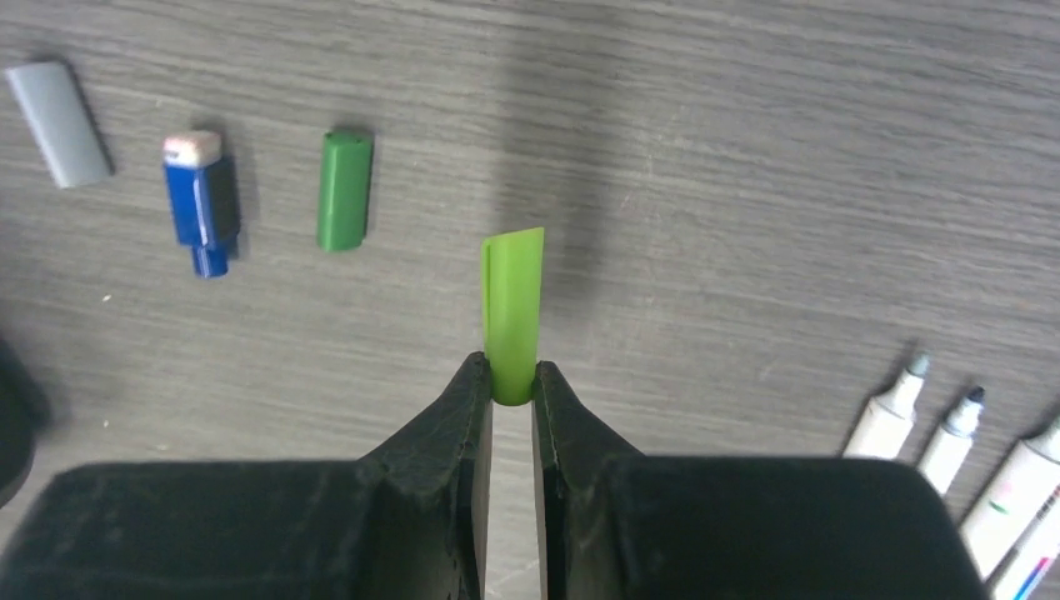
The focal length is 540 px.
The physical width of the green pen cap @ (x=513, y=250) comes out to 13 millimetres.
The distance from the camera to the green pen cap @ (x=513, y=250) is 118 millimetres.
